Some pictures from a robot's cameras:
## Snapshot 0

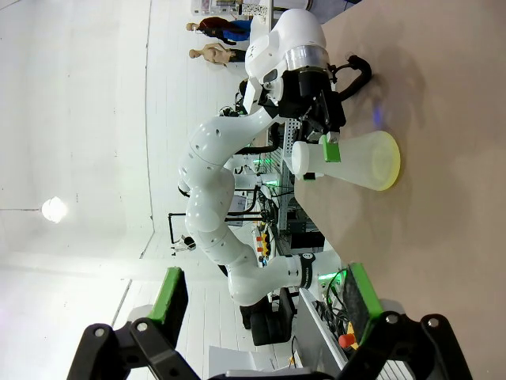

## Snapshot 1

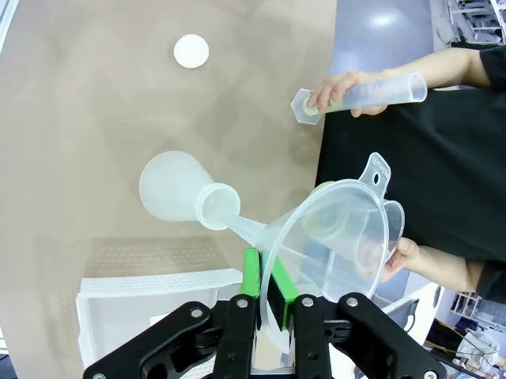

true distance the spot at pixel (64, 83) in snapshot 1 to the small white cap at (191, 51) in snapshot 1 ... 19.6cm
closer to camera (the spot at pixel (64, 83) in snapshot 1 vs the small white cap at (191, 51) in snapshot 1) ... the spot at pixel (64, 83) in snapshot 1
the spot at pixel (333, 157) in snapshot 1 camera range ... 58.1cm
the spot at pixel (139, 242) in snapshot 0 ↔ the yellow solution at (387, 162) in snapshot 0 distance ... 474.3cm
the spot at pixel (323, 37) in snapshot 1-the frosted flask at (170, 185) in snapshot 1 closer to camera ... the frosted flask at (170, 185) in snapshot 1
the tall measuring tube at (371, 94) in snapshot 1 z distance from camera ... 36.8cm
